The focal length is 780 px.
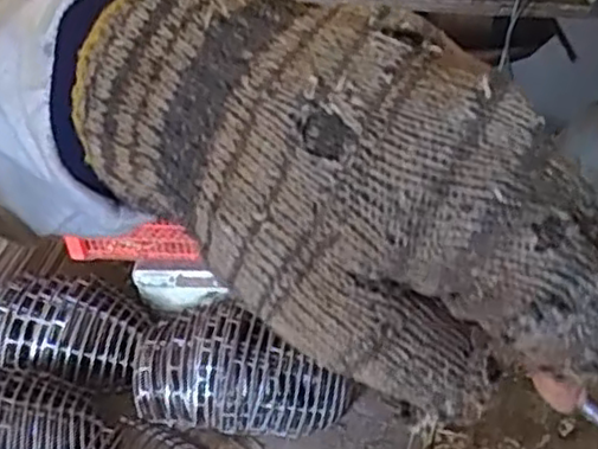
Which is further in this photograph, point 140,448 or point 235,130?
point 140,448

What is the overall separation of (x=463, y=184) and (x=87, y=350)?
4.779 feet

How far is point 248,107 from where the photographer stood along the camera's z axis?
0.20 metres

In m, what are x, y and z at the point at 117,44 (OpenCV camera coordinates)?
(-0.048, -0.048, 0.208)

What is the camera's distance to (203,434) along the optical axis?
1.48m

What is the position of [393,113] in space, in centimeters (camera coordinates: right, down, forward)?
(2.3, -2.7, 18.9)

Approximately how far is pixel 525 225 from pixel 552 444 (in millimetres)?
274

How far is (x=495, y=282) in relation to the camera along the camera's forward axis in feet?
0.60

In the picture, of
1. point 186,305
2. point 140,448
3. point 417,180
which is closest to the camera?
point 417,180

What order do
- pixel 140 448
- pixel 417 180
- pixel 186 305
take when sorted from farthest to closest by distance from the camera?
pixel 186 305
pixel 140 448
pixel 417 180

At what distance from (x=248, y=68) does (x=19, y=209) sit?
128 mm

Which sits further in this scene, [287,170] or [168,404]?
[168,404]

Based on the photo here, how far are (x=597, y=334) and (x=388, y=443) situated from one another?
130.2 cm

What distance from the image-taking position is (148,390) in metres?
1.50

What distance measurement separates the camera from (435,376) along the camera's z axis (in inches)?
8.17

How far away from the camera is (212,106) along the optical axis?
0.20 meters

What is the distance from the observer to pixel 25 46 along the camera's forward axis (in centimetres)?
24.9

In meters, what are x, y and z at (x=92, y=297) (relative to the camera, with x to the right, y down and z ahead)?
(-0.413, 0.147, 1.592)

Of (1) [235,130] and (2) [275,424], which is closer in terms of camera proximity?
(1) [235,130]

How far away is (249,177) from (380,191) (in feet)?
0.11

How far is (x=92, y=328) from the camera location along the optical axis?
5.134 ft

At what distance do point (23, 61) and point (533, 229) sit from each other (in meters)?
0.16

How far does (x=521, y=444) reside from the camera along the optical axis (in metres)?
0.41
